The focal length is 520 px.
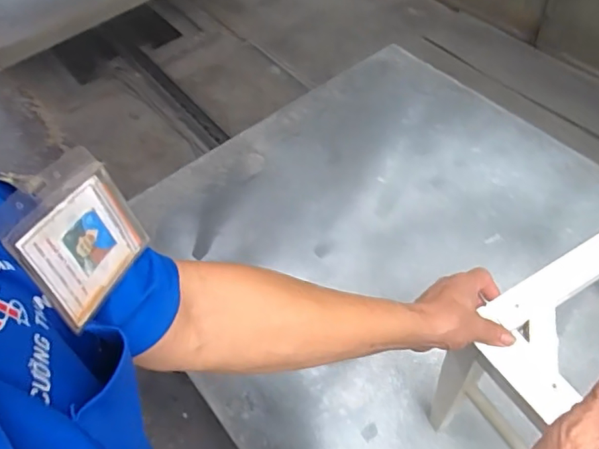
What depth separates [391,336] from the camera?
510 mm

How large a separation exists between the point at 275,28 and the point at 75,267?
2.234 metres

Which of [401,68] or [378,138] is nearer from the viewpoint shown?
[378,138]

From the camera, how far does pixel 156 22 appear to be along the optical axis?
2.474 m

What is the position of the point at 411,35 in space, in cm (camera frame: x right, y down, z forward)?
(48.1, -81.4, 223.6)

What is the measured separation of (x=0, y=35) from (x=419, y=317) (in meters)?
1.912

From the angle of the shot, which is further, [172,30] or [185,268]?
[172,30]

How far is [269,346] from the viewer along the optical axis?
0.452 m

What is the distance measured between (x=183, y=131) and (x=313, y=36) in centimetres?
75.7

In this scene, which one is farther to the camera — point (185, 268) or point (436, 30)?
point (436, 30)

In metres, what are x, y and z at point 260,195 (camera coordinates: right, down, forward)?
(-0.097, -0.073, 1.310)

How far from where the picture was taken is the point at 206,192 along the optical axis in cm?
132.6

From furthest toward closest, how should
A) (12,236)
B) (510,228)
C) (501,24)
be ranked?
1. (501,24)
2. (510,228)
3. (12,236)

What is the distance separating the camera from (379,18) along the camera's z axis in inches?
91.33

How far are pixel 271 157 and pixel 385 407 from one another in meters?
0.689

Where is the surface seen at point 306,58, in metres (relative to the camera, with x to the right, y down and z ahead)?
(0.033, -0.748, 2.363)

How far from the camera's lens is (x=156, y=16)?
2478 millimetres

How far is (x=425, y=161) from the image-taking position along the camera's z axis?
4.192ft

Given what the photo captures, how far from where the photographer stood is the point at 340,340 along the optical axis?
48.5cm

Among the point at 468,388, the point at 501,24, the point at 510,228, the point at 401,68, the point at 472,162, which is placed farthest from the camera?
the point at 501,24

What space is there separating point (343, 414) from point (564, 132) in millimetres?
1394

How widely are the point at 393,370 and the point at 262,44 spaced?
71.59 inches

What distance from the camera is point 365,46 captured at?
229.0 cm
